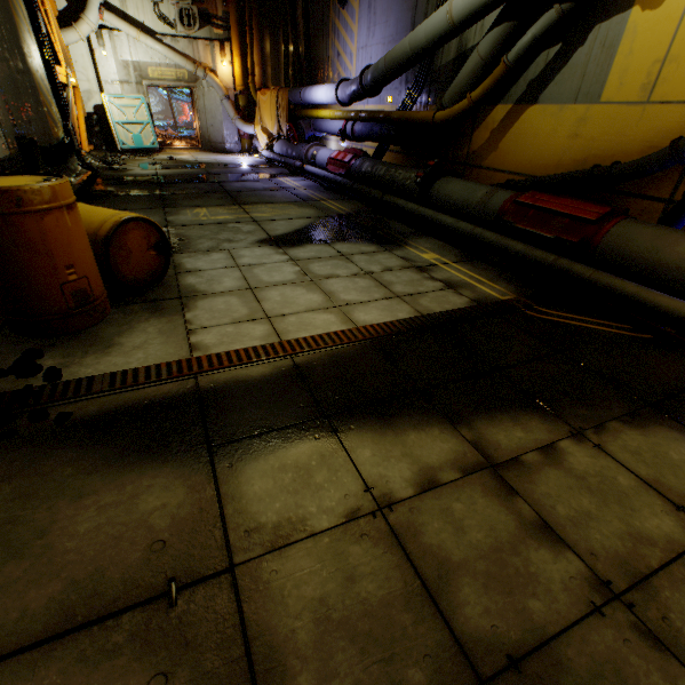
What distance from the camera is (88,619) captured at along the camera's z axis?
1395mm

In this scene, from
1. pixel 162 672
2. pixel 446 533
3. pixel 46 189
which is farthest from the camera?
pixel 46 189

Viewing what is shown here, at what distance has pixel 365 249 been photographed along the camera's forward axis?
5.58 meters

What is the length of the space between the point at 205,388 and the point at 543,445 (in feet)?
7.57

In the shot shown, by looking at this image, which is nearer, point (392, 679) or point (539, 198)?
point (392, 679)

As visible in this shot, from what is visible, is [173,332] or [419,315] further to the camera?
[419,315]

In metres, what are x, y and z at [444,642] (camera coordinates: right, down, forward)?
(0.39, 1.16, 1.40)

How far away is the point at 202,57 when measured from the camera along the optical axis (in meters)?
15.5

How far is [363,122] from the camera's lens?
32.7 feet

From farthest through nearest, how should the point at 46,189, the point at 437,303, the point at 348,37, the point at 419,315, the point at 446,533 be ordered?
1. the point at 348,37
2. the point at 437,303
3. the point at 419,315
4. the point at 46,189
5. the point at 446,533

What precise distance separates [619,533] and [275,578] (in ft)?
5.57

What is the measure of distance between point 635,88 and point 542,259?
2633 millimetres

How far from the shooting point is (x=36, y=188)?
2.63 meters

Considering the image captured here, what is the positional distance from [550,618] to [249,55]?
770 inches

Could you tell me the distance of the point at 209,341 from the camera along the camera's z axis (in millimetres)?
3174

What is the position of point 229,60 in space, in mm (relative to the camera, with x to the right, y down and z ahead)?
(-4839, -12008, 15775)

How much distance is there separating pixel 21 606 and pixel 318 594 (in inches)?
47.0

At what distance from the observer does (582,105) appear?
5598mm

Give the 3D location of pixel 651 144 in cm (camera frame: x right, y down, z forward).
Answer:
(402, -257, 492)

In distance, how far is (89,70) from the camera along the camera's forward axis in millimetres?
14429

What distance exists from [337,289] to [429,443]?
2.40 m

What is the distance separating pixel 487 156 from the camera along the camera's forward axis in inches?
288

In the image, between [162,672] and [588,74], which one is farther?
[588,74]
